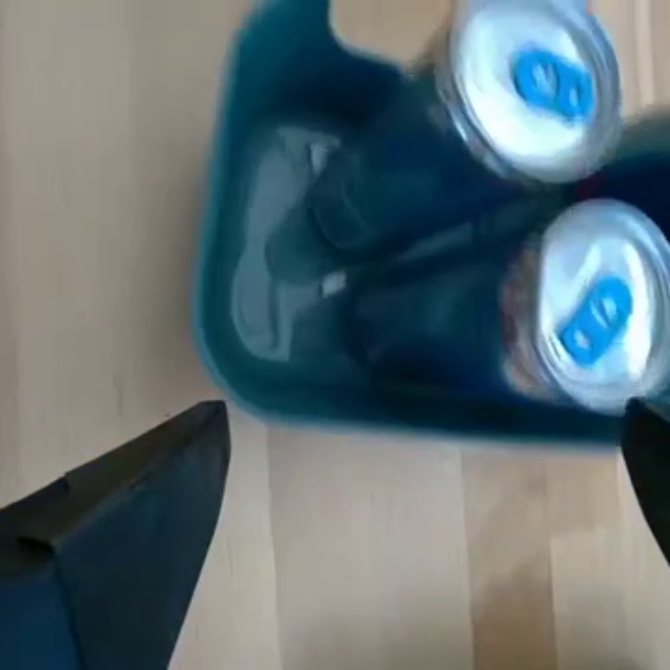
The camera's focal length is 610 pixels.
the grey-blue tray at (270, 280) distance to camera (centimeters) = 26.4
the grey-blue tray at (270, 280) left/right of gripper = left
